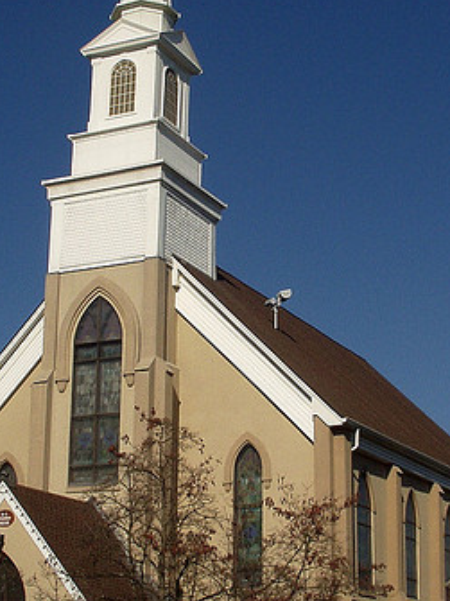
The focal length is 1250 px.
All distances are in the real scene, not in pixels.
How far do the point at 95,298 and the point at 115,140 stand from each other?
186 inches

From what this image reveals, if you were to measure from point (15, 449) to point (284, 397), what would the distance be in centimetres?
824

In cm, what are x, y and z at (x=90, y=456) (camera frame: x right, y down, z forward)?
(-359, 416, 3351)

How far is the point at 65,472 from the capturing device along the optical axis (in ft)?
110

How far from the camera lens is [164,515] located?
2788 cm

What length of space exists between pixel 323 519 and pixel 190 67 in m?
15.1

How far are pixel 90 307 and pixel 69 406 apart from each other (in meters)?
2.80

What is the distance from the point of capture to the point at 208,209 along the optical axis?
3718 cm

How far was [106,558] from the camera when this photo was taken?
28.5 m

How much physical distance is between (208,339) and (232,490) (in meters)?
4.11

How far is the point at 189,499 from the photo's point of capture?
103ft

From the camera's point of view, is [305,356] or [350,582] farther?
[305,356]

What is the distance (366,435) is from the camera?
32.5 meters

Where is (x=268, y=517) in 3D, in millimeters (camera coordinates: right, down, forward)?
(1080, 5443, 31487)

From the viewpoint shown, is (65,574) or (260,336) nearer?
(65,574)

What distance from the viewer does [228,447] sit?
32.4m

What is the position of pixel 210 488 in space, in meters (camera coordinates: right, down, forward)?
(-0.37, 4.86, 32.41)

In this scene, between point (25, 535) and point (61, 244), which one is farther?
point (61, 244)

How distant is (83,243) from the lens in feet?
116

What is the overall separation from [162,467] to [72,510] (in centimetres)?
360

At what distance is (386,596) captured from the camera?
3359 centimetres
